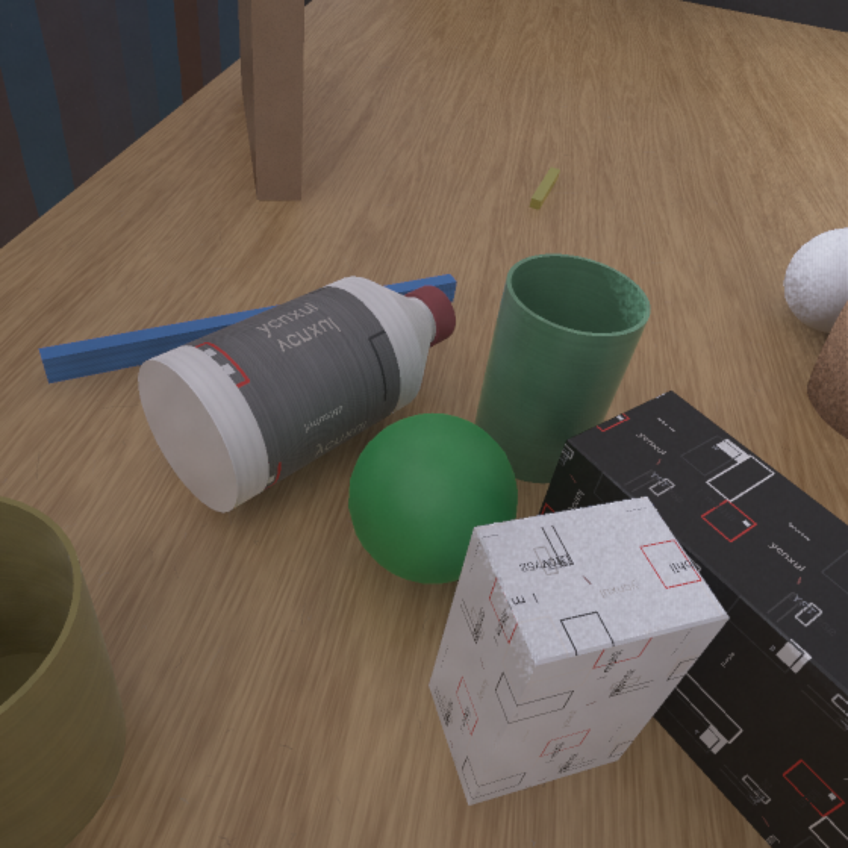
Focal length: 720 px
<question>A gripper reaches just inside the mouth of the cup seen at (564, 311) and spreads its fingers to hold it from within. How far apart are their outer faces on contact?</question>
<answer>58 mm.</answer>
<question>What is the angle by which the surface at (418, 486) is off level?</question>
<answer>37°.</answer>
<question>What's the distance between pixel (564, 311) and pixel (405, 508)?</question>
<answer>145 mm.</answer>
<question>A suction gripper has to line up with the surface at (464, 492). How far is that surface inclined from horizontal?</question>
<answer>37°.</answer>
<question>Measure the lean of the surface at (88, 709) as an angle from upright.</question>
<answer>1°.</answer>
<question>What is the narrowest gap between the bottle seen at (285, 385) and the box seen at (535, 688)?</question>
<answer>96 mm.</answer>
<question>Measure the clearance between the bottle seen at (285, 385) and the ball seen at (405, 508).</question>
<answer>19 mm.</answer>
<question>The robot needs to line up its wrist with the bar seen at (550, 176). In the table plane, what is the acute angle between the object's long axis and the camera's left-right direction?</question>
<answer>69°.</answer>
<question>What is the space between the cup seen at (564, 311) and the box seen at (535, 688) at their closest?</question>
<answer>87 mm.</answer>
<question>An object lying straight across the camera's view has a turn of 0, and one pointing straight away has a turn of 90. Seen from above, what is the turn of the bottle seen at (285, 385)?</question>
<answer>47°.</answer>
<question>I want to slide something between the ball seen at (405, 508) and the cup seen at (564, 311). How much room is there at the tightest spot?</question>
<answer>28 mm.</answer>
